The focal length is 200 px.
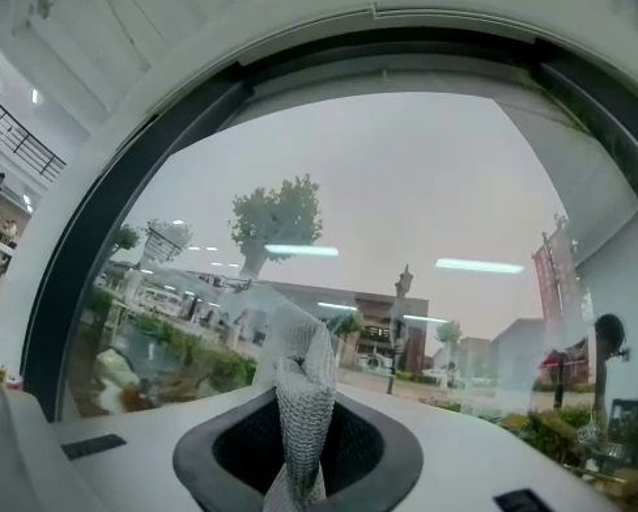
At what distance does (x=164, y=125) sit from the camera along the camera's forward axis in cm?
57.3

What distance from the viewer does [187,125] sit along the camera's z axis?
0.668 m

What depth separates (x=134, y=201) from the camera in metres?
0.502

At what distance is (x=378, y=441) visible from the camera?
0.211ft

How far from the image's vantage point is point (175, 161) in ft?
2.082

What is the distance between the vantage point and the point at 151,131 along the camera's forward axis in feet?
1.739
